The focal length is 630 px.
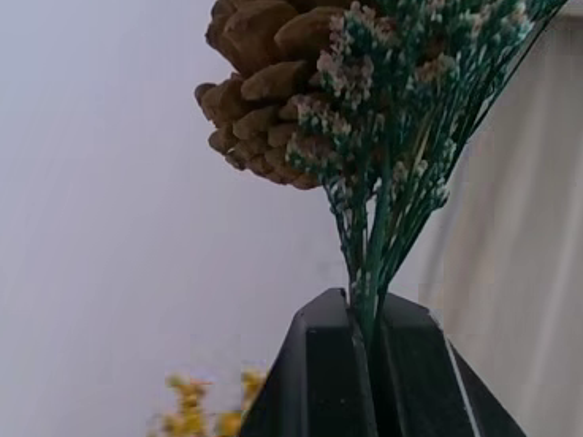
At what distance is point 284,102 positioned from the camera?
0.101 metres

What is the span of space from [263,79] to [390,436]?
0.060 metres

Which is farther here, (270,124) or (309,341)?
(270,124)

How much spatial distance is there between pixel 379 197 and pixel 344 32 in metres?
0.023

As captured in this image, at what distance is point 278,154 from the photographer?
0.339ft

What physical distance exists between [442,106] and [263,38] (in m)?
0.035

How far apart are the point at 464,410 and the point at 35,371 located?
888 mm

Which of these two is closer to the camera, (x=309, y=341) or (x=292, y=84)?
(x=309, y=341)

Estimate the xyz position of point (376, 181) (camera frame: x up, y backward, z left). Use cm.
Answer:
(0.5, -8.5, -1.1)

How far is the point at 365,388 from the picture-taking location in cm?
6.7

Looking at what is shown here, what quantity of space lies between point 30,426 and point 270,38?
90.3cm

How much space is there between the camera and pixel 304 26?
0.320ft

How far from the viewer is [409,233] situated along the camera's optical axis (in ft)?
0.280

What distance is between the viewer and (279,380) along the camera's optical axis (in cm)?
7.2

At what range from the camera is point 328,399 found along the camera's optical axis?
6.6 cm

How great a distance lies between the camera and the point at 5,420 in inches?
32.38

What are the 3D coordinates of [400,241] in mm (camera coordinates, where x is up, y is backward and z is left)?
(-3, -85, -15)

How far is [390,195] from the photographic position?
0.084 metres

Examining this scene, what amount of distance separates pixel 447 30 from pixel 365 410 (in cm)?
4.9

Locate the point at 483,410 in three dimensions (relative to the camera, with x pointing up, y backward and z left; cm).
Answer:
(-2.2, -6.8, -2.1)
